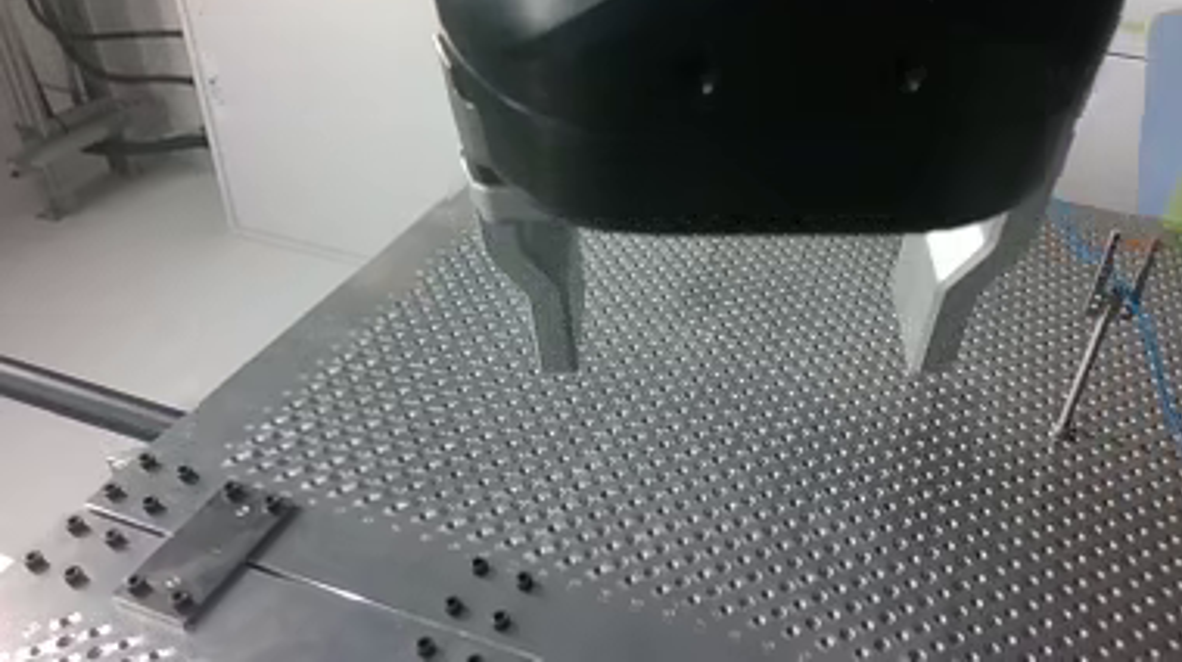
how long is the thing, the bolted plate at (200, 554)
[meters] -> 0.100 m
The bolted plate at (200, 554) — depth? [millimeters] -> 560 mm
